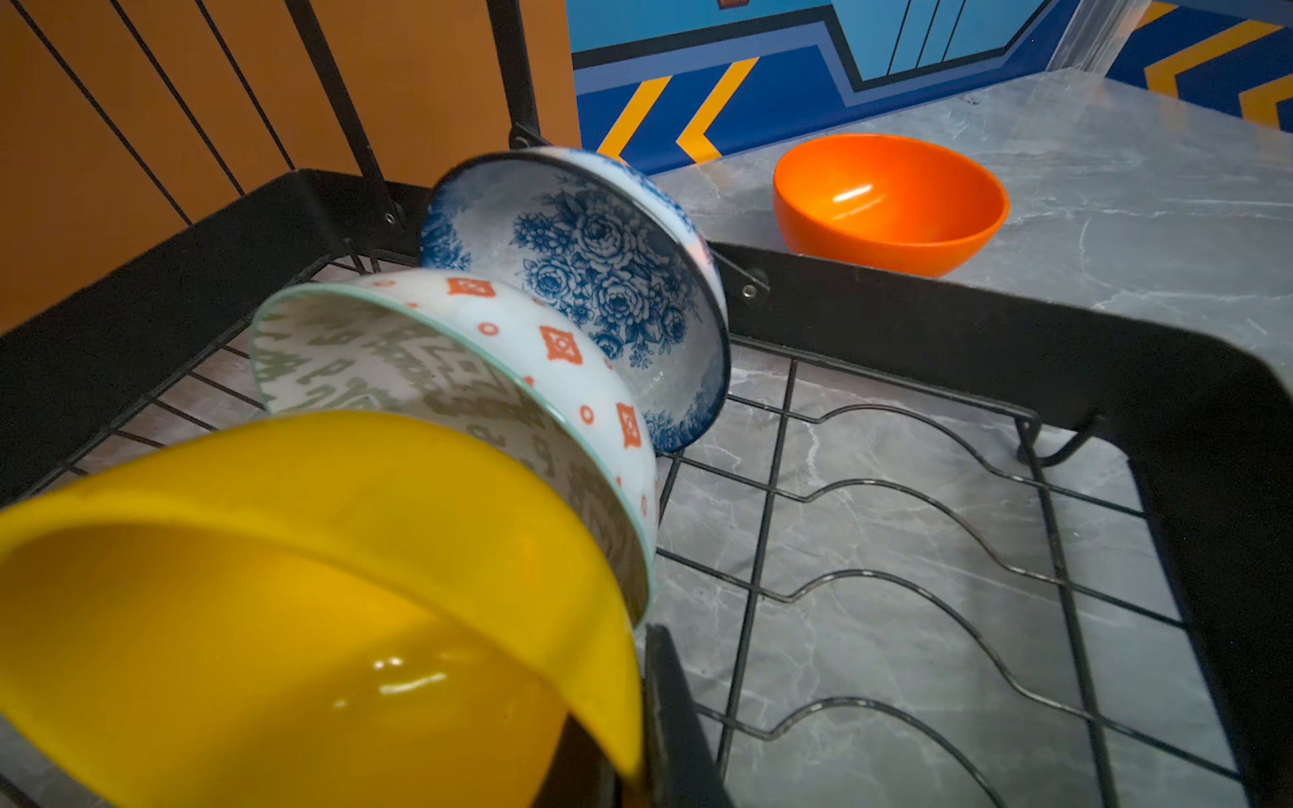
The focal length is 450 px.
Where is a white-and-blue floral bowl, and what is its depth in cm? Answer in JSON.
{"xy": [549, 220], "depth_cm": 17.9}
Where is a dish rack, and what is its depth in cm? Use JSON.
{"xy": [1151, 388], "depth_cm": 15.9}
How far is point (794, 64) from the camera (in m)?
0.404
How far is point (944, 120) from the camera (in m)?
0.414
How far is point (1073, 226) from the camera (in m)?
0.305
